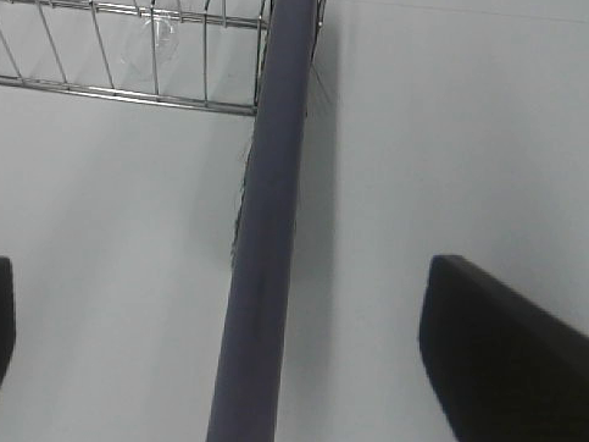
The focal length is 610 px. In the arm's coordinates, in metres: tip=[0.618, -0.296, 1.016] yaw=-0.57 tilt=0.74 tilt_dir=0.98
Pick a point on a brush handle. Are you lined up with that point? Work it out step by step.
Brush handle: pixel (267, 209)
Going straight down, the gripper lands at: (196, 357)
Offset right in the picture ≈ 0.037 m
Offset up in the picture ≈ 0.071 m
Picture right, in the arm's axes = (cos(yaw), sin(yaw)) = (cos(-0.57), sin(-0.57)) = (0.842, -0.540)
Picture up, in the arm's axes = (-sin(yaw), cos(yaw)) = (0.540, 0.842)
Move = offset right × picture right + offset up × picture up = 0.037 × (0.842, -0.540) + 0.071 × (0.540, 0.842) = (0.069, 0.040) m
Target = tip + move = (0.618, -0.296) + (0.069, 0.040) = (0.687, -0.256) m
Distance to move = √(0.069² + 0.040²) = 0.080 m
Lined up (within 0.02 m)? 0.080 ≥ 0.02, so no
